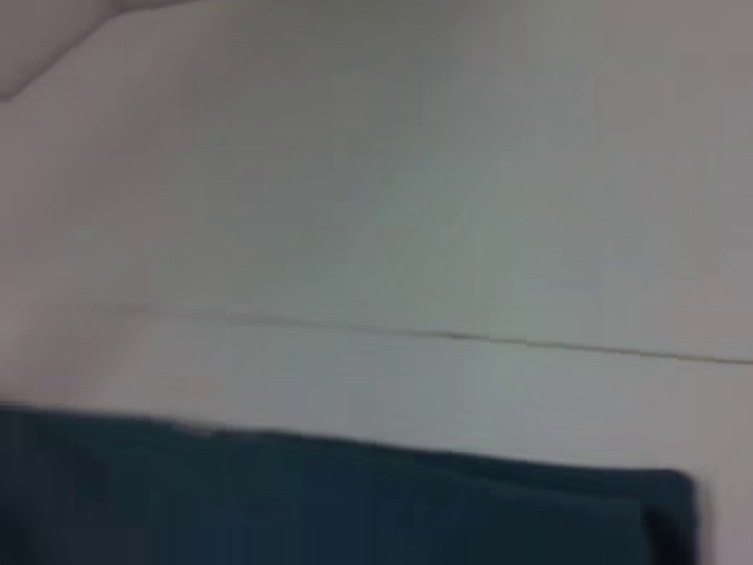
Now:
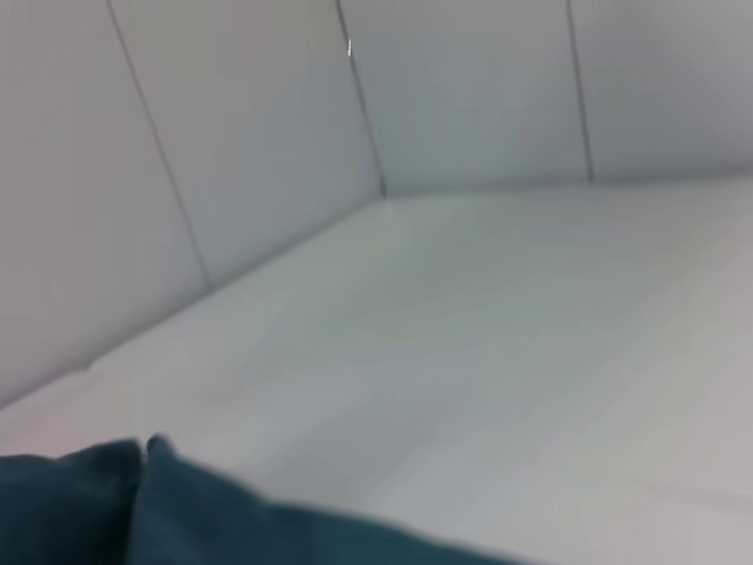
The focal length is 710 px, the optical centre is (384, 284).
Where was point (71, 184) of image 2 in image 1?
out of view
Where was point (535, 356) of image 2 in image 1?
[301, 214]
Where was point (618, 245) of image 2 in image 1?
[380, 71]
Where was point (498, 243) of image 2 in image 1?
[260, 74]
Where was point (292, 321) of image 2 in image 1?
[37, 195]
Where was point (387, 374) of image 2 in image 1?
[149, 253]
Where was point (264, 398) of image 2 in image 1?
[13, 297]
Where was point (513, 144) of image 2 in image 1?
out of view
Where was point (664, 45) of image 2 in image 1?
out of view
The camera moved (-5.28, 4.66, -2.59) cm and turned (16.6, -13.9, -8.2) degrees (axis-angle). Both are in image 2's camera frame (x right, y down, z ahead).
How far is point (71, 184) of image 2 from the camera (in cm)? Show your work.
In image 1: out of view, so can't triangulate
Depth ≈ 72.4 cm
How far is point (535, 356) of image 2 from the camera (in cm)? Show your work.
In image 1: (301, 214)
Lens distortion: small
With the camera's turn undone = (301, 214) rotated by (-16.6, 13.9, 8.2) degrees = (471, 423)
Disparity in y = 423 − 356 = 67 px
Pixels from centre = 423 − 284 = 139 px
Depth = (focal length × move down − pixels from centre × move ahead) / disparity = (710 × 4.66 − 139 × (-2.59)) / 67 = (3308.6 − (-360.01)) / 67 = 3668.61 / 67 = 54.8 cm
